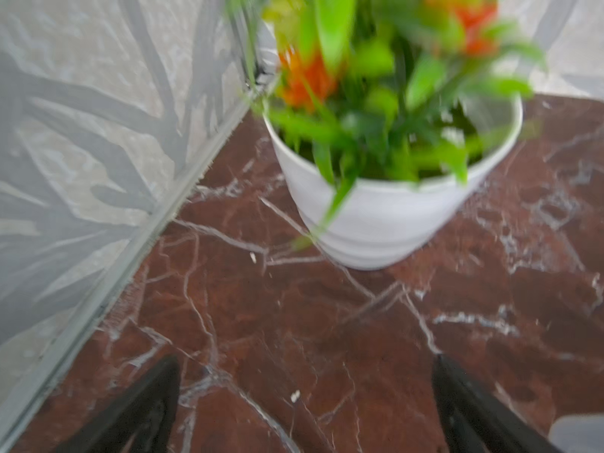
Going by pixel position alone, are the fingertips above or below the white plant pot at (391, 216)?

Below.

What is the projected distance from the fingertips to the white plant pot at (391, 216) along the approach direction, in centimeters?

4.2 centimeters.

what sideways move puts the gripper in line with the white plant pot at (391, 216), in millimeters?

38 millimeters to the right.

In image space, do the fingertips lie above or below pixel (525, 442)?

Above.

